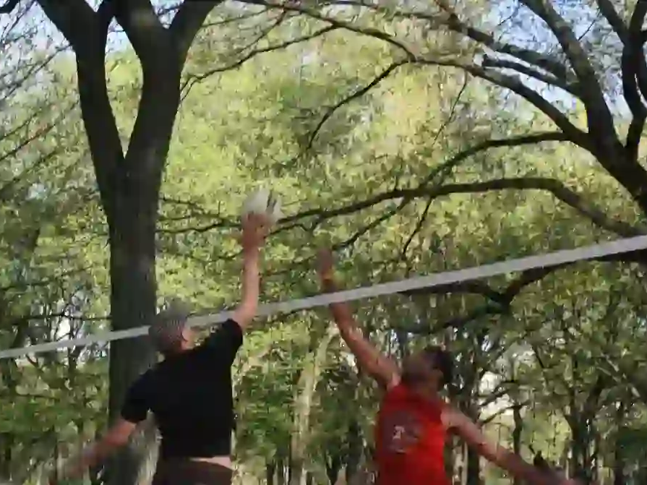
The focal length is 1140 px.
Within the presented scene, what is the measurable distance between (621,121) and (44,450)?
21.6 meters

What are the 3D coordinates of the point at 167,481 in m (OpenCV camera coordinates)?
(-0.56, 0.85, 4.05)

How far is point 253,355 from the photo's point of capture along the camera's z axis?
2480 centimetres

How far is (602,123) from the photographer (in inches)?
460

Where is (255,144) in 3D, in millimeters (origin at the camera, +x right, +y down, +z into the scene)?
(-918, -1318, 15389)

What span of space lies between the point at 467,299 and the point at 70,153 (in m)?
6.59

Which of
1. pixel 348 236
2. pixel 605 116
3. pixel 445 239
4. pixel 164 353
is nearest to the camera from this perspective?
pixel 164 353

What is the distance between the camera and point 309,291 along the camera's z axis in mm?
13695

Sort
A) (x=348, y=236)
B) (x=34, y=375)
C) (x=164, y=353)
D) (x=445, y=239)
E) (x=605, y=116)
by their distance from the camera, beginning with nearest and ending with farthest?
(x=164, y=353)
(x=605, y=116)
(x=348, y=236)
(x=445, y=239)
(x=34, y=375)

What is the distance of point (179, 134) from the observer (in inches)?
812

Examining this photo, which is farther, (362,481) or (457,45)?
(362,481)

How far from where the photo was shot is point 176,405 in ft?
13.2

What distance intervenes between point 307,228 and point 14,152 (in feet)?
20.9

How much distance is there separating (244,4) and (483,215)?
21.5 ft

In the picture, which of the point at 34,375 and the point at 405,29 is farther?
the point at 34,375

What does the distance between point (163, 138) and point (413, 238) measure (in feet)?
25.5

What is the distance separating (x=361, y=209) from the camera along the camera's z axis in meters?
13.2

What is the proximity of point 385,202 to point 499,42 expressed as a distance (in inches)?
107

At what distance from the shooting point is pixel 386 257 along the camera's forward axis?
15.6 m

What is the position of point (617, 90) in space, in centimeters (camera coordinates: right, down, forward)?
(326, -168, 1270)

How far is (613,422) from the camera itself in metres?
26.4

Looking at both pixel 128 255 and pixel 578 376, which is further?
pixel 578 376

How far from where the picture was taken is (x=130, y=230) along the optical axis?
25.4 feet
